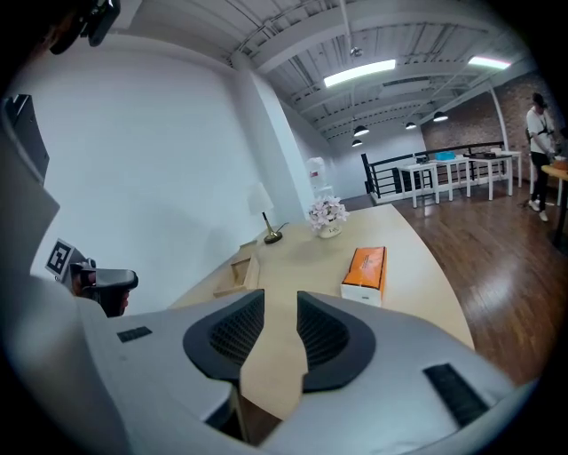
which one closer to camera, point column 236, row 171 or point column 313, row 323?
point column 313, row 323
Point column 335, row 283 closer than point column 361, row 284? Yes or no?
no
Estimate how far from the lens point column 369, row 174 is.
approximately 3.399 m
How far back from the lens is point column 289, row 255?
approximately 0.622 m
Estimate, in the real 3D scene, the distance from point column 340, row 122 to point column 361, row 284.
approximately 5.395 m
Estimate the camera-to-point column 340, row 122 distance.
approximately 3.727 m
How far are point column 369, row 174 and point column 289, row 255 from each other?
approximately 4.128 m
